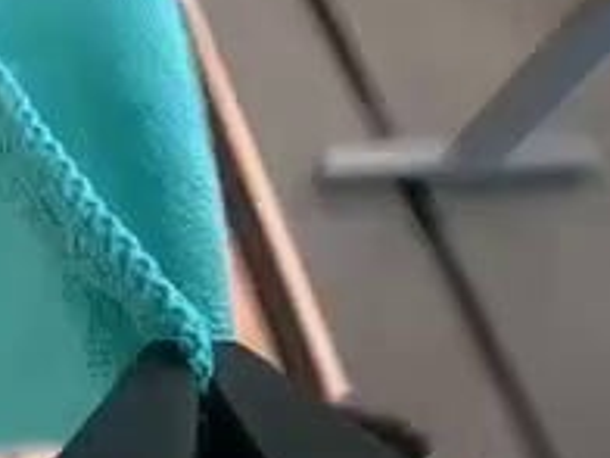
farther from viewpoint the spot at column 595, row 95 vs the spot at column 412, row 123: spot at column 595, row 95
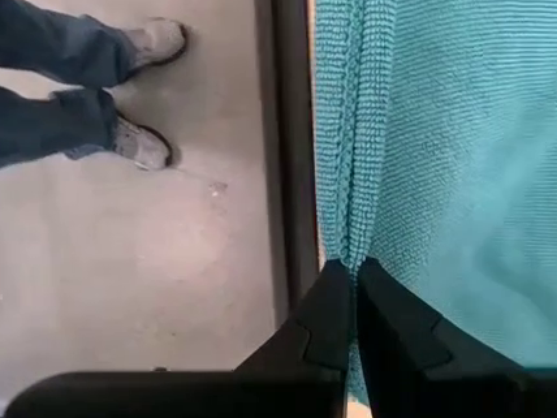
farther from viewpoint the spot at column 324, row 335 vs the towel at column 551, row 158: towel at column 551, row 158
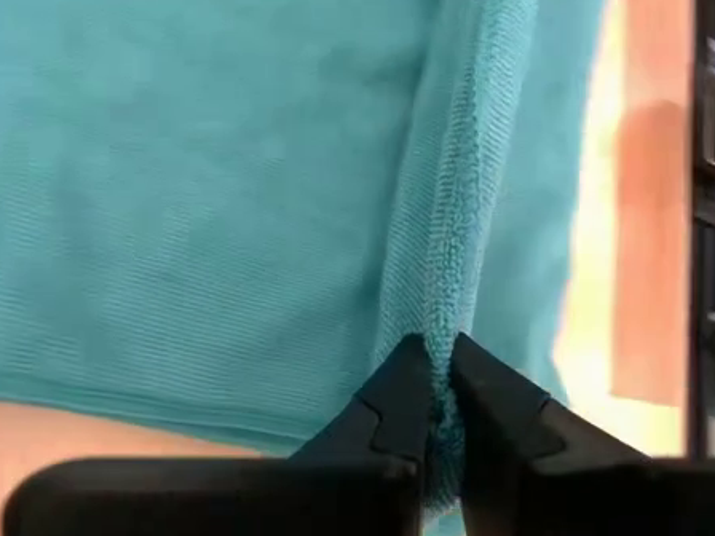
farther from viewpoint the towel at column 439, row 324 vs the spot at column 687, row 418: spot at column 687, row 418
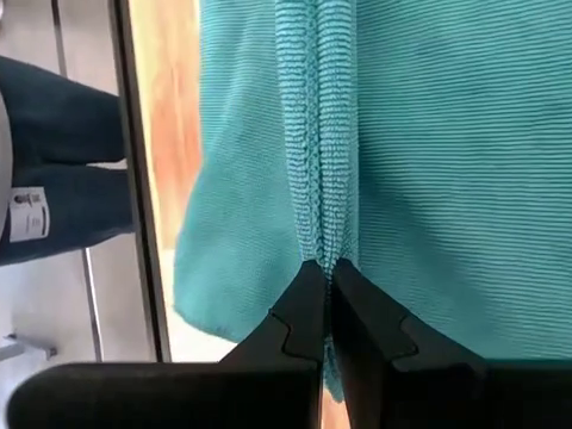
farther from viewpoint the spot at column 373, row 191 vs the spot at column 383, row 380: spot at column 373, row 191
